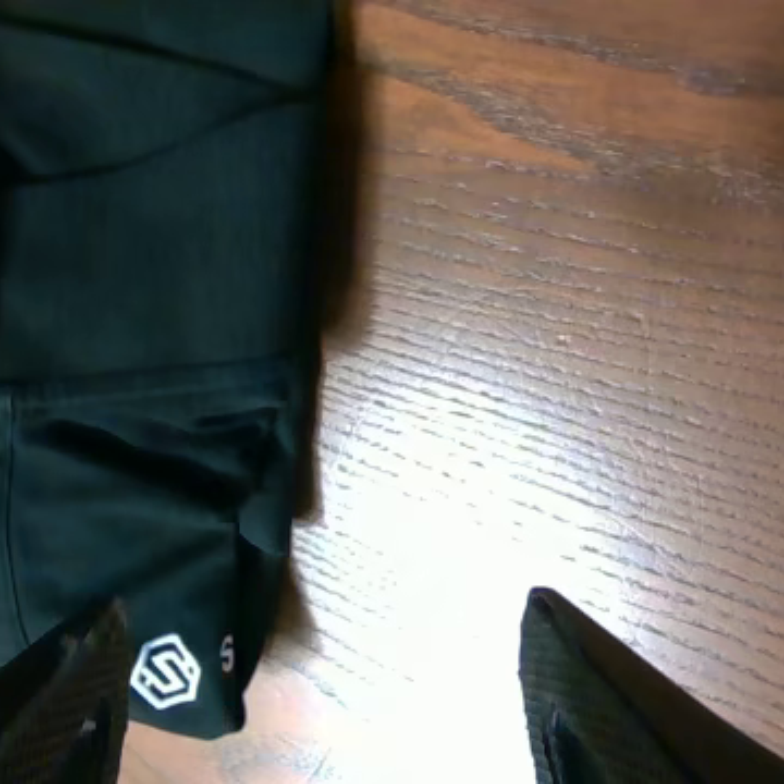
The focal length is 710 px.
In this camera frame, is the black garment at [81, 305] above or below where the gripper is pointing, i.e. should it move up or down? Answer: To line up on the black garment at [81, 305], the camera view shows the gripper should go up.
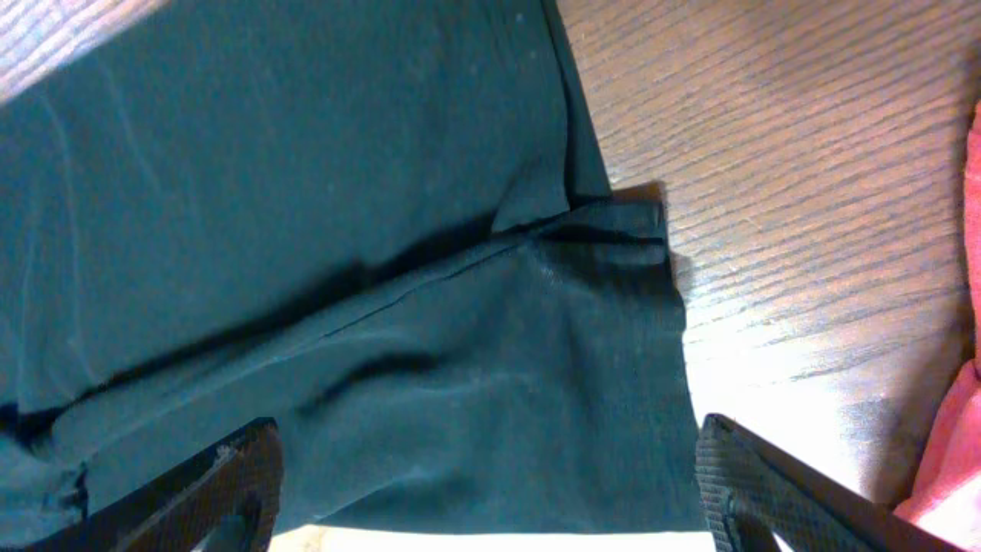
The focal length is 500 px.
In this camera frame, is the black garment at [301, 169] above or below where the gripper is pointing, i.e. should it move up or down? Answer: To line up on the black garment at [301, 169], the camera view shows the gripper should go up.
